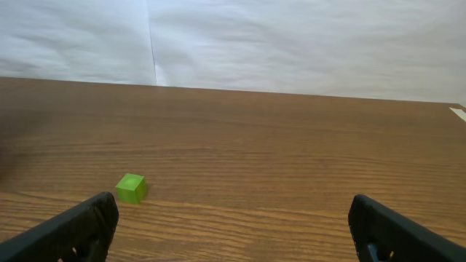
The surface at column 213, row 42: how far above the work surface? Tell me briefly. It's 11.9 cm up.
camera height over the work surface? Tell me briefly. It's 25.2 cm up.
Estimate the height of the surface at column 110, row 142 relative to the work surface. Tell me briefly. Its height is 0.0 cm.
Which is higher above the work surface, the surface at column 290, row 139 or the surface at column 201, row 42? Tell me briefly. The surface at column 201, row 42 is higher.
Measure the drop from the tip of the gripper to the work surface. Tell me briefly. The drop is 17.4 cm.
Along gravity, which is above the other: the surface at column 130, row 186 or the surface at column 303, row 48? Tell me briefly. The surface at column 303, row 48 is higher.
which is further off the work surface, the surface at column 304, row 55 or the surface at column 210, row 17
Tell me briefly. It's the surface at column 210, row 17.
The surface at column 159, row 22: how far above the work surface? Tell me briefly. Its height is 15.8 cm.
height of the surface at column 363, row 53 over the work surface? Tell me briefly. Its height is 11.6 cm.
